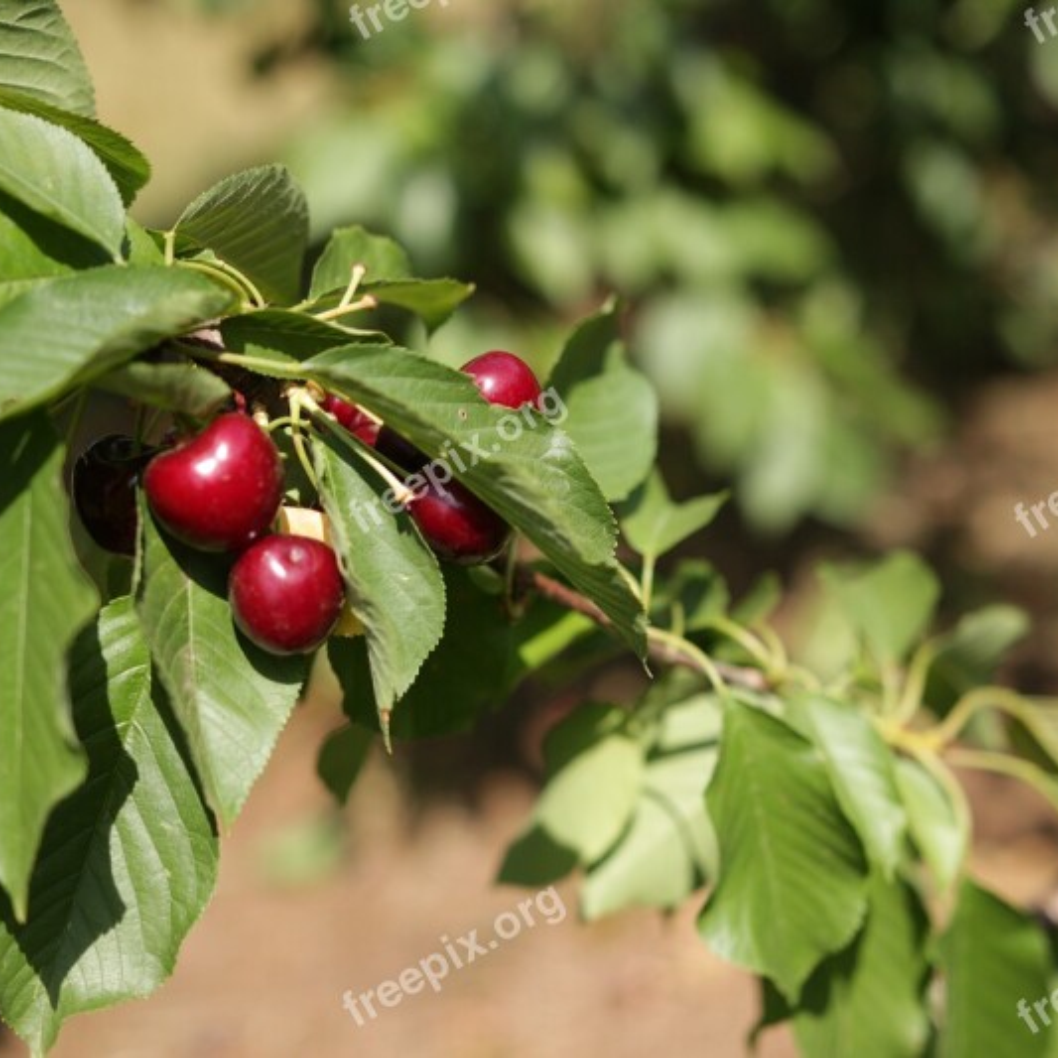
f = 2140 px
Prompt: What distance separates the cherry at (217, 485) from the camera? Roughly is fine.
Response: 15 inches

Prompt: Guess how far the cluster of cherries at (249, 507) is from the lens. Roughly is fine.
Response: 15 inches

Prompt: Estimate depth: the point at (538, 515). Roughly is fine.
Response: 15 inches

Prompt: How far from the point at (96, 842) is the point at (304, 594)? Roughly is fine.
Response: 3 inches

